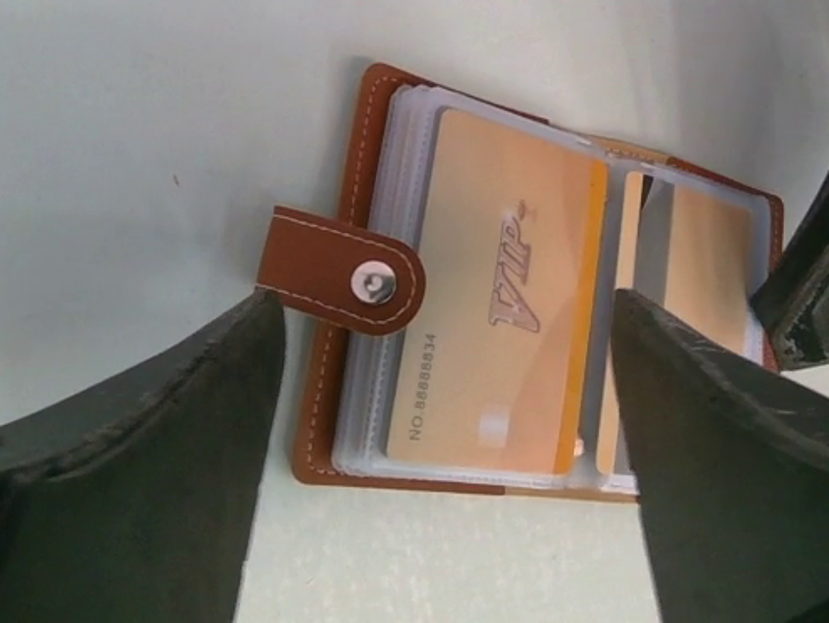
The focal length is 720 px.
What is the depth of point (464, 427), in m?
0.173
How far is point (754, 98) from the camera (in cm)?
25.5
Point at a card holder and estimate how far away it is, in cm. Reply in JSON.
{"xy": [318, 246], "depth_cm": 15.6}
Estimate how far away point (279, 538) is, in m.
0.166
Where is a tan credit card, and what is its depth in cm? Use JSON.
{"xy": [510, 232], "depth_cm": 18.5}
